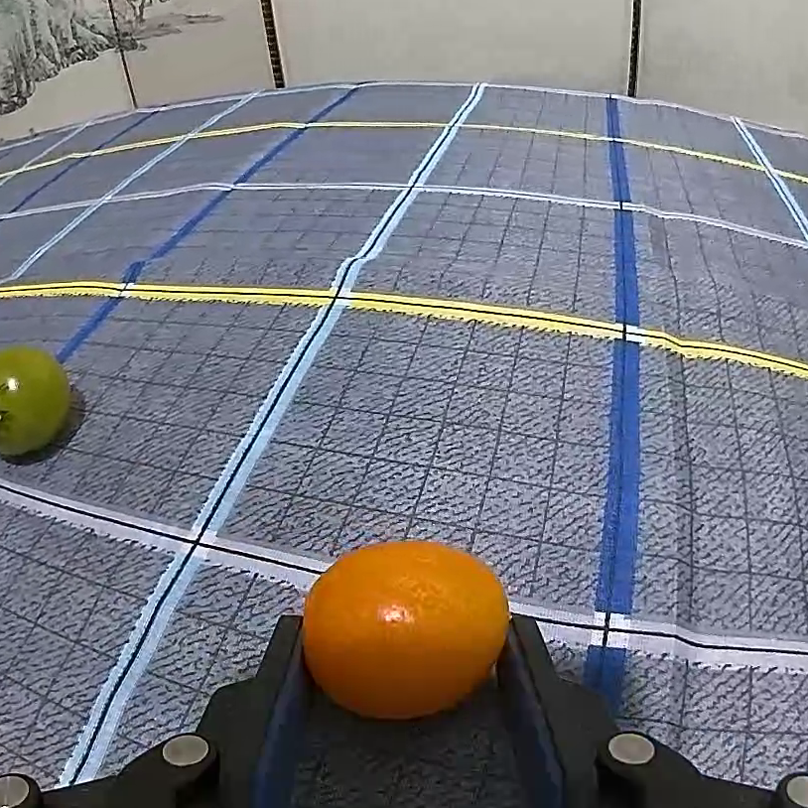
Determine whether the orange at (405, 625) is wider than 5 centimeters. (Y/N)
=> N
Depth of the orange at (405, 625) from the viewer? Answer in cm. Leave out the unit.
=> 9.9
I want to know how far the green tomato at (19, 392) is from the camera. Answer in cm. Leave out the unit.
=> 16.1
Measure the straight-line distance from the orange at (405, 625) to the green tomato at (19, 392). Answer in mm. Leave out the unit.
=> 144
